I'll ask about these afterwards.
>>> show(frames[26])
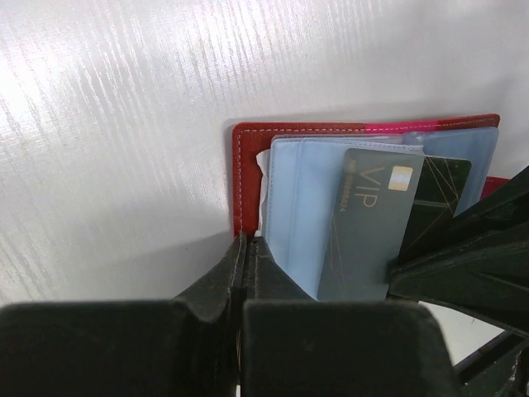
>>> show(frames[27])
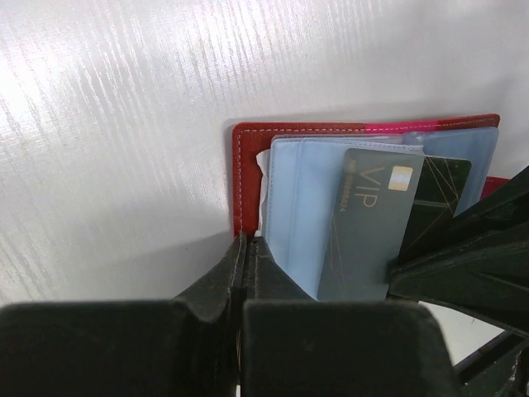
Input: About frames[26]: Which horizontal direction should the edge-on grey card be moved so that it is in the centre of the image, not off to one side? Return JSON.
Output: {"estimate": "left"}
